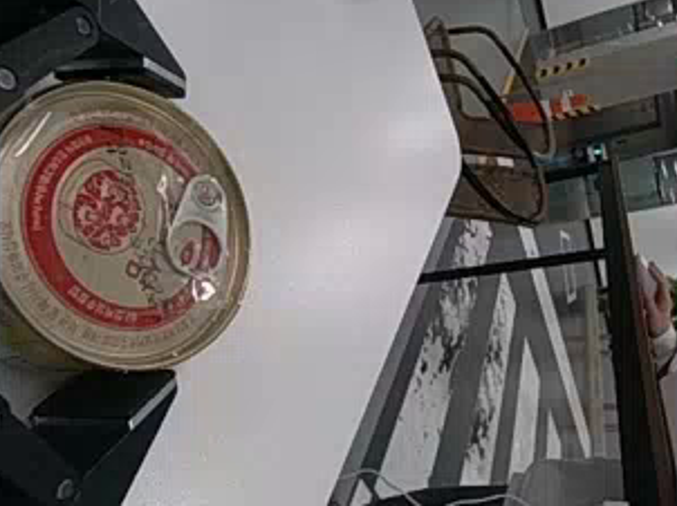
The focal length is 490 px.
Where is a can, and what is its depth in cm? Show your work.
Pixel: (124, 242)
Edges: (124, 86), (124, 368)
Span in pixels = 368 - 86 = 282 px
Actual span ~ 7.5 cm
Depth = focal length * actual span / span in pixels = 490 * 7.5 / 282 = 13.0 cm
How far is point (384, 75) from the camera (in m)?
0.36
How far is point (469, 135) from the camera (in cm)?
177.9
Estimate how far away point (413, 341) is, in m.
2.18
